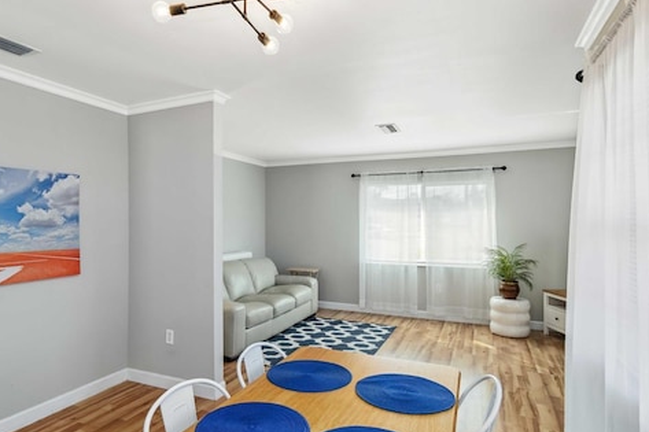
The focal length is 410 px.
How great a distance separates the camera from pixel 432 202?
20.0 ft

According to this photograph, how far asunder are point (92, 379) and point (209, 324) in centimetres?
108

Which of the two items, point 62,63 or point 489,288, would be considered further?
point 489,288

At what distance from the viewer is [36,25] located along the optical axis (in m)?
2.02

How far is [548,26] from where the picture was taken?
2.29 metres

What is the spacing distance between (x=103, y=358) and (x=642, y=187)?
3.65m

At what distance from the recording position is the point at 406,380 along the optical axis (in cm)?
191

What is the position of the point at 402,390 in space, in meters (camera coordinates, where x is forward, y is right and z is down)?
(1.80, 0.34, 0.77)

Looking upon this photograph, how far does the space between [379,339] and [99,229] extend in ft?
11.1

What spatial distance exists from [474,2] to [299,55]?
1.00 metres

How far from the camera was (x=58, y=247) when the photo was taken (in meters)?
2.83

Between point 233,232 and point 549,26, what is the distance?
15.5ft

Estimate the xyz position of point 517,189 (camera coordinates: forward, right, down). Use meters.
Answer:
(5.75, 2.57, -0.34)

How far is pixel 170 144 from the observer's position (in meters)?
3.32

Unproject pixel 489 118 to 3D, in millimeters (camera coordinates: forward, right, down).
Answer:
(4236, 1611, -962)

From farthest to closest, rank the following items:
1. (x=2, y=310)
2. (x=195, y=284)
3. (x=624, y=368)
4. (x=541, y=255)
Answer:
(x=541, y=255)
(x=195, y=284)
(x=2, y=310)
(x=624, y=368)

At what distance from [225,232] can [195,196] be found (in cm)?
273

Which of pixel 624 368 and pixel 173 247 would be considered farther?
pixel 173 247

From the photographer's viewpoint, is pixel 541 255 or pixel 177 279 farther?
pixel 541 255

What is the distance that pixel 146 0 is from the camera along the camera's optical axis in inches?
72.9

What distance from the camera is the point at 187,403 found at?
1.67 m

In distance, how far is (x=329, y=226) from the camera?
666 cm

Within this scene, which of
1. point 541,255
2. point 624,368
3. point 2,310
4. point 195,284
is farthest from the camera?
point 541,255
